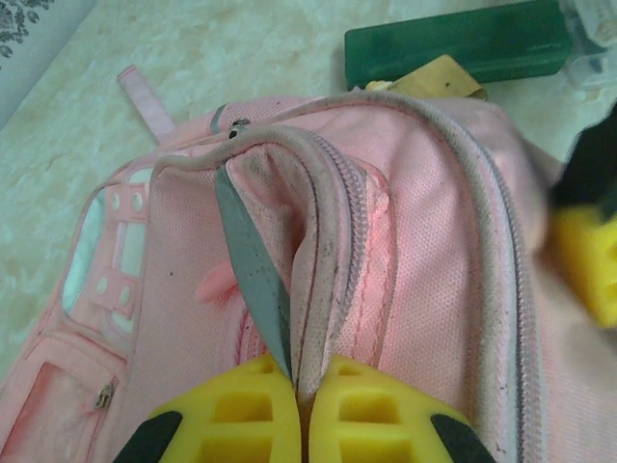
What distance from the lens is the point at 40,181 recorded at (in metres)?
0.439

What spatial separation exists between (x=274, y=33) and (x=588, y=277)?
0.433m

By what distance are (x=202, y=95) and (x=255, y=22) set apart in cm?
11.6

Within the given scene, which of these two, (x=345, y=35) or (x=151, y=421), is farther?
(x=345, y=35)

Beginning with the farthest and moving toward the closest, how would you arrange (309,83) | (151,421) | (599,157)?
(309,83) → (599,157) → (151,421)

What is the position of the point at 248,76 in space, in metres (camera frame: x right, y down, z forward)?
(-0.061, -0.178, 0.427)

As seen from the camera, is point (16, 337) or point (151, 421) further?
point (16, 337)

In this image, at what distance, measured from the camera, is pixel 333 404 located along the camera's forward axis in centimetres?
6.8

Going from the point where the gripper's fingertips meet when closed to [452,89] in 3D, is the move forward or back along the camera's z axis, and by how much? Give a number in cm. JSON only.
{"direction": "forward", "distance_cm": 21.2}

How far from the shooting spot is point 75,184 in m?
0.425

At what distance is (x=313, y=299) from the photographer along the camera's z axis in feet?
0.250

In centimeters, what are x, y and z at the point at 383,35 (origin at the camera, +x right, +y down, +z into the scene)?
(8.0, -19.7, 37.3)

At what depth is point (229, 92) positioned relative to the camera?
1.391 ft

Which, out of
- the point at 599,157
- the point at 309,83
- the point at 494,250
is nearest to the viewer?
the point at 494,250

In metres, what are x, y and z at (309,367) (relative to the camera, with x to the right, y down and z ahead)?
(0.002, 0.026, 0.074)

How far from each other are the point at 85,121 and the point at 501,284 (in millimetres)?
510

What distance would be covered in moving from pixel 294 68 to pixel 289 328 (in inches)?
15.48

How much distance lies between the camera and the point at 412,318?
0.088 meters

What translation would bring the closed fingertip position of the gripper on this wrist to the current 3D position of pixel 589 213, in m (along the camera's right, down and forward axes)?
(0.078, -0.040, 0.010)

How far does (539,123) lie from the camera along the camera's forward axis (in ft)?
1.082

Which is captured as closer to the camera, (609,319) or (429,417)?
(429,417)

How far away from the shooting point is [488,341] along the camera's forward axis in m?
0.077

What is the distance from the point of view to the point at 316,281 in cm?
7.7

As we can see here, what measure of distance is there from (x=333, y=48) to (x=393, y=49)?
7.9 centimetres

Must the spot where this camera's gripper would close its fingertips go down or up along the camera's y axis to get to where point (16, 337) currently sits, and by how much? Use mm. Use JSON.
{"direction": "down", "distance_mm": 66}

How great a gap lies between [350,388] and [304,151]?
0.171 feet

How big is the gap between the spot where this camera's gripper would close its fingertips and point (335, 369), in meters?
0.016
